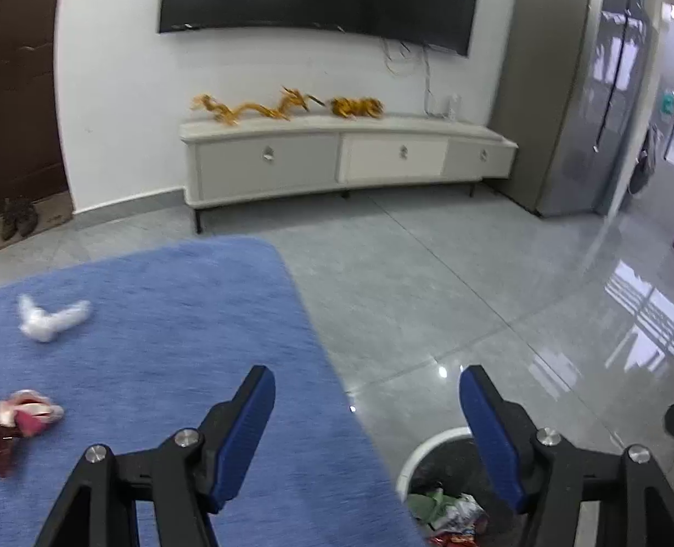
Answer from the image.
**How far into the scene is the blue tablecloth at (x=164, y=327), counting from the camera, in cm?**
30.1 cm.

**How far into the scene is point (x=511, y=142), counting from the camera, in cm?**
176.8 cm.

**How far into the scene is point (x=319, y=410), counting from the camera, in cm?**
24.9 cm.

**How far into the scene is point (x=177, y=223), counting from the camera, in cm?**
137.0 cm.

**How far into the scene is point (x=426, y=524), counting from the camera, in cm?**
43.7 cm.

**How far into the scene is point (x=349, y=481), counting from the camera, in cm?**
20.2 cm.

